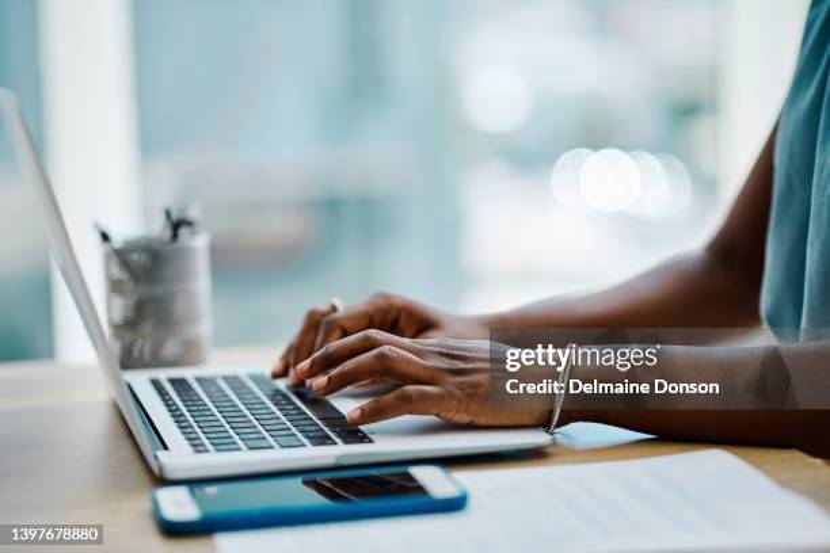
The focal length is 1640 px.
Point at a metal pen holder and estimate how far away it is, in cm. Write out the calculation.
Pixel: (160, 300)
Edge pixels: (159, 237), (160, 366)
Apparent span = √((160 − 159)² + (366 − 237)²) = 129 px
True span ≈ 8.6 cm
Distance from the camera = focal length × true span / apparent span = 1640 × 8.6 / 129 = 109.3 cm
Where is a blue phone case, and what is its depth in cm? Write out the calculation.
Pixel: (311, 511)
Edge pixels: (156, 519), (465, 495)
Apparent span = √((465 − 156)² + (519 − 495)²) = 310 px
True span ≈ 14.1 cm
Distance from the camera = focal length × true span / apparent span = 1640 × 14.1 / 310 = 74.6 cm
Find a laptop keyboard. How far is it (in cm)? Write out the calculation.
Pixel: (251, 414)
Edge pixels: (162, 400), (370, 438)
Apparent span = √((370 − 162)² + (438 − 400)²) = 211 px
True span ≈ 11.6 cm
Distance from the camera = focal length × true span / apparent span = 1640 × 11.6 / 211 = 90.2 cm
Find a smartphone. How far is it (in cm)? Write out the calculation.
Pixel: (305, 498)
Edge pixels: (153, 511), (460, 487)
Apparent span = √((460 − 153)² + (511 − 487)²) = 308 px
True span ≈ 14.2 cm
Distance from the camera = focal length × true span / apparent span = 1640 × 14.2 / 308 = 75.6 cm
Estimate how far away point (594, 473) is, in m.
0.802
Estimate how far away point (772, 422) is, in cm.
86.2
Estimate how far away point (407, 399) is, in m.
0.854
